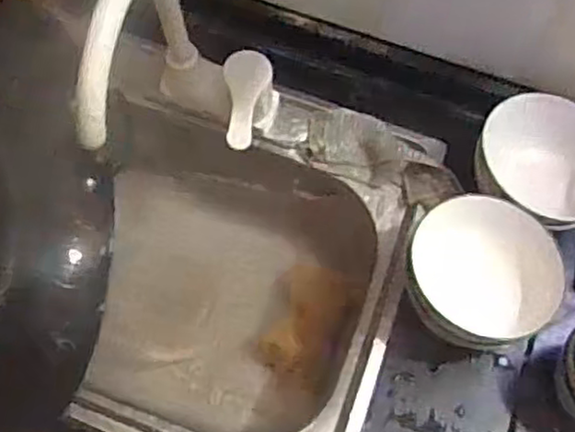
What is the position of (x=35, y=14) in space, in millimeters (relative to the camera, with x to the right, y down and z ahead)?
(-239, -190, 631)

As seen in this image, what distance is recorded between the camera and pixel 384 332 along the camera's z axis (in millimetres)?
671

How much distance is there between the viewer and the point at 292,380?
79.5 centimetres

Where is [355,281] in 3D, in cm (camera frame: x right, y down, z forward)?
(7.8, 7.6, 80.5)

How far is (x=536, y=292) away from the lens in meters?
0.647

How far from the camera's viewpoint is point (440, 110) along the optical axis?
0.747 metres

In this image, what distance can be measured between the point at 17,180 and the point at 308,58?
35.0cm

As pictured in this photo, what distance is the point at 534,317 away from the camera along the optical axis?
0.647m

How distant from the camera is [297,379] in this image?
798 mm

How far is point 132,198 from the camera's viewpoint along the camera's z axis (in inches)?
33.30

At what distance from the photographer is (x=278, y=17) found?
0.775 metres

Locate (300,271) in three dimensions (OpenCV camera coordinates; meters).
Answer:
(0.013, 0.064, 0.809)

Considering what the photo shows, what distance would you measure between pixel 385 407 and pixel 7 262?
1.251 feet

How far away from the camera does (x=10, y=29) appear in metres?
0.624

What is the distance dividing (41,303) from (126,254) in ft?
0.681

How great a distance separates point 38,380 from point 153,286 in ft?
0.778

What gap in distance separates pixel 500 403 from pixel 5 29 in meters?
0.579

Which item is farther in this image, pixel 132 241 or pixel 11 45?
pixel 132 241

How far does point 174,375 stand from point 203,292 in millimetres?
111

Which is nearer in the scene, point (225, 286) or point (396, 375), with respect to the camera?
point (396, 375)
